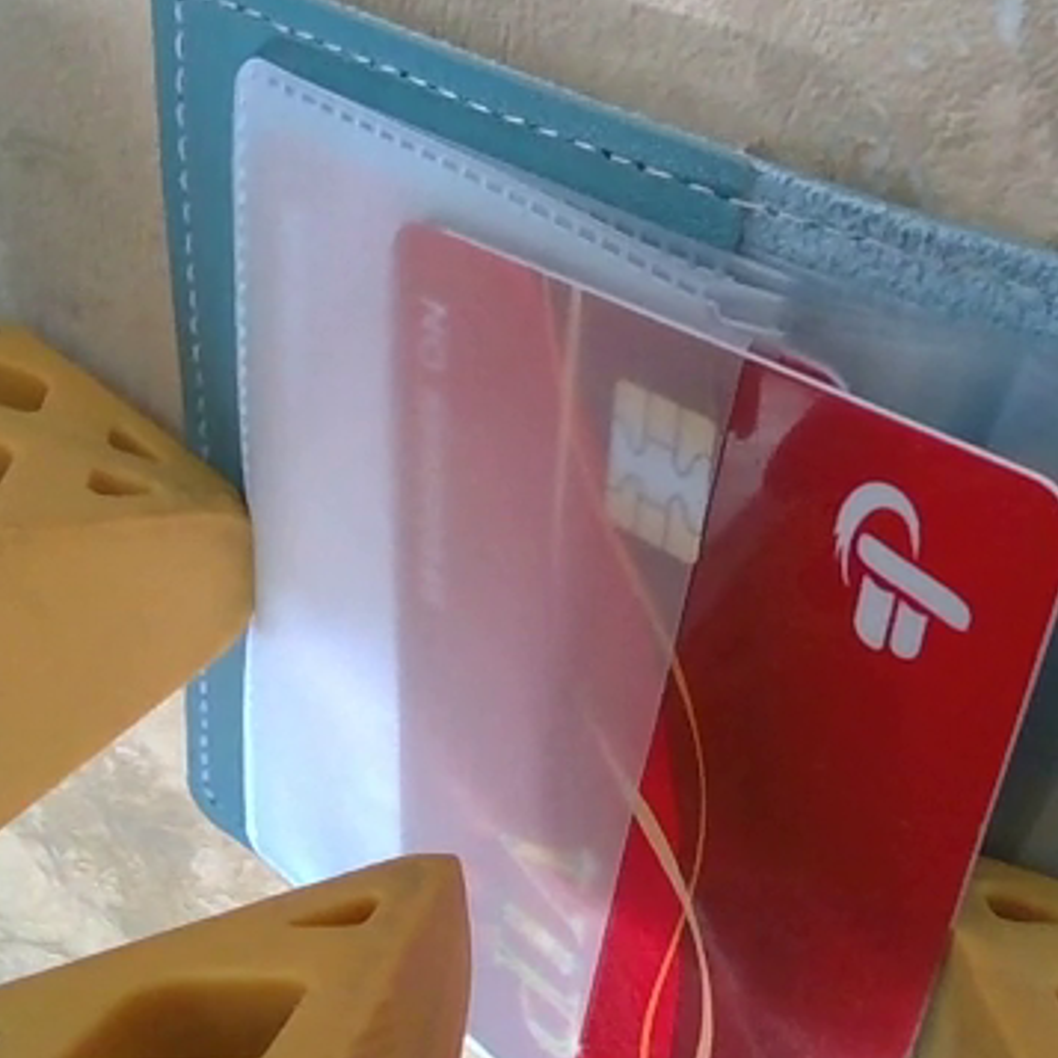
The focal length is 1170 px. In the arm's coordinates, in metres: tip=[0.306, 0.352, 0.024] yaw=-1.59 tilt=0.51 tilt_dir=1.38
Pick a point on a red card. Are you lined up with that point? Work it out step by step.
Red card: at (834, 760)
Spot straight below the gripper: (686, 905)
Gap right in the picture ≈ 0.014 m
Gap up in the picture ≈ 0.022 m
Picture right, in the arm's axes = (cos(yaw), sin(yaw)) = (cos(-1.59), sin(-1.59)) = (-0.019, -1.000)
Picture up, in the arm's axes = (-sin(yaw), cos(yaw)) = (1.000, -0.019)
Move = gap right × picture right + gap up × picture up = 0.014 × (-0.019, -1.000) + 0.022 × (1.000, -0.019) = (0.022, -0.014) m
Goal = tip + move = (0.306, 0.352) + (0.022, -0.014) = (0.328, 0.338) m
Distance to move = √(0.022² + (-0.014)²) = 0.026 m
Lined up (within 0.02 m)? 0.026 ≥ 0.02, so no
